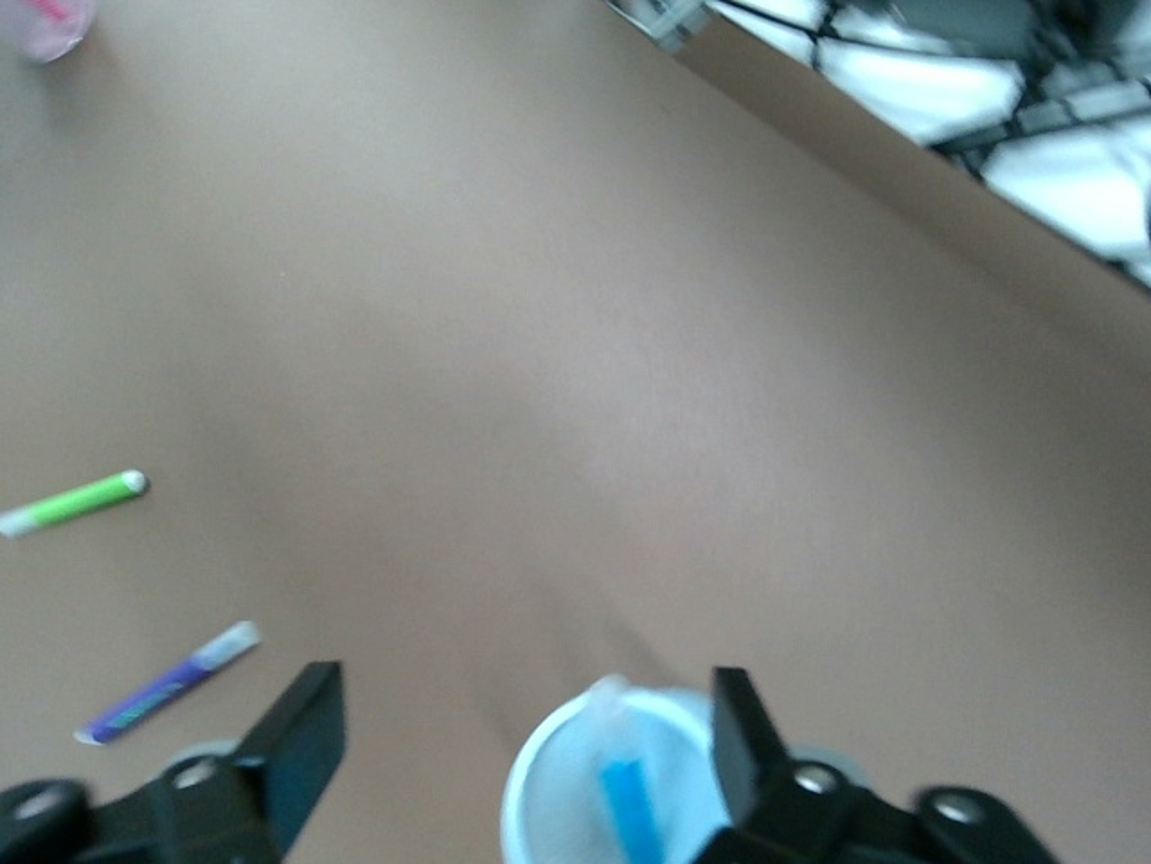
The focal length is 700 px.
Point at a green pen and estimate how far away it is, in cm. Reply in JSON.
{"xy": [126, 485], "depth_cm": 48.7}
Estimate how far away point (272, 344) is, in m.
0.49
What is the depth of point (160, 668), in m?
0.45
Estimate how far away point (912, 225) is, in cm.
37.1
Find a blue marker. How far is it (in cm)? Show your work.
Pixel: (617, 737)
Endpoints: (599, 777), (643, 768)
Size in pixels = √((643 - 599)² + (777 - 768)²) = 45 px
Actual size ≈ 1.8 cm
Distance from the camera = focal length · actual size / size in pixels = 700 · 1.8 / 45 = 28.0 cm
